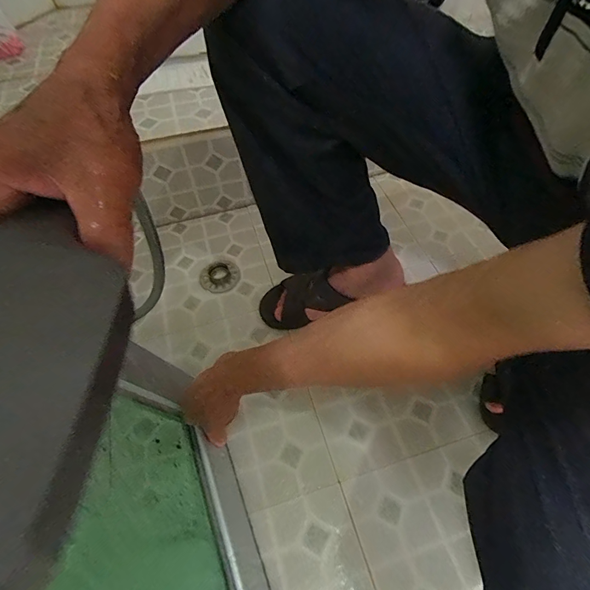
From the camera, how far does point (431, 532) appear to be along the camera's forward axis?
446 millimetres

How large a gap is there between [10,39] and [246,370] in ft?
3.049

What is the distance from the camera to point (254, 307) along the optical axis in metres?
0.644

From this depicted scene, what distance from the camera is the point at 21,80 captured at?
0.751 m

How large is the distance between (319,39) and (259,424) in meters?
0.464

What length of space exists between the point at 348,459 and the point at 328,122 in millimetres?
421

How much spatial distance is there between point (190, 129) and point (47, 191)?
51.0cm

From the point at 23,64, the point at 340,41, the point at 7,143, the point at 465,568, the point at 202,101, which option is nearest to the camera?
the point at 7,143

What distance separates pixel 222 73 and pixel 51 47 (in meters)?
0.811

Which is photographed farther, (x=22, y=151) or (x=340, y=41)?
(x=340, y=41)

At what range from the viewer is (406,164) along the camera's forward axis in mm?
404

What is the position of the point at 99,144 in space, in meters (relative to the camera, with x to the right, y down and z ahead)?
(-0.096, -0.074, 0.177)

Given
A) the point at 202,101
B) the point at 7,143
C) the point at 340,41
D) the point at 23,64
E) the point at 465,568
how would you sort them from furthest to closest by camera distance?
the point at 23,64 → the point at 202,101 → the point at 465,568 → the point at 340,41 → the point at 7,143

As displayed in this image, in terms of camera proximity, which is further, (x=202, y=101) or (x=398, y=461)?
(x=202, y=101)

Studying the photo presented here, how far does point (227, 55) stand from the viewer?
331 mm

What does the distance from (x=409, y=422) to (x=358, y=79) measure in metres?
0.435

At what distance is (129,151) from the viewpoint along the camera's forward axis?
7.39 inches

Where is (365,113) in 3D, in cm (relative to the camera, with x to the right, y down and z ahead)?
(7.4, -19.0, 37.6)

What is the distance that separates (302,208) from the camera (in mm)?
475

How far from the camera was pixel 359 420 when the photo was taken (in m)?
0.513

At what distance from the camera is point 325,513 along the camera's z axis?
459 millimetres

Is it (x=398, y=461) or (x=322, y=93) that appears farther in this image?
(x=398, y=461)

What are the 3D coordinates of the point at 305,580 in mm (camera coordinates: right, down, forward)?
(12, 334, 420)
